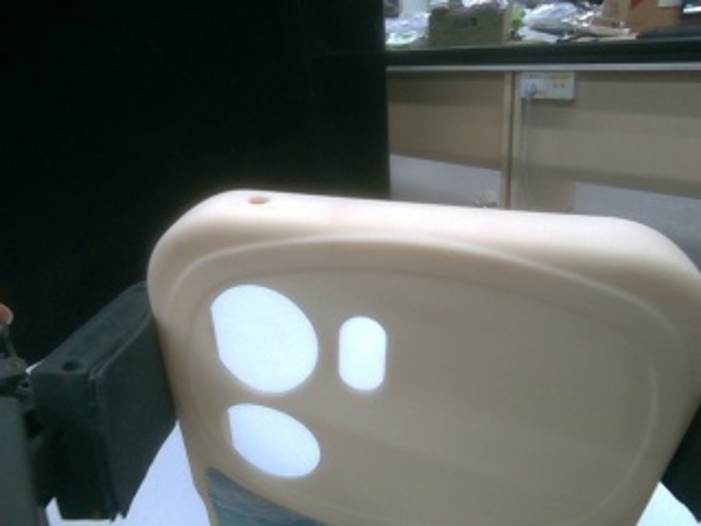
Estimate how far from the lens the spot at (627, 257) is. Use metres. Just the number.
0.063
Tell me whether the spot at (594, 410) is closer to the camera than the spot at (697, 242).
Yes.
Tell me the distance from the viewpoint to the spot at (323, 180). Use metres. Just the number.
1.672
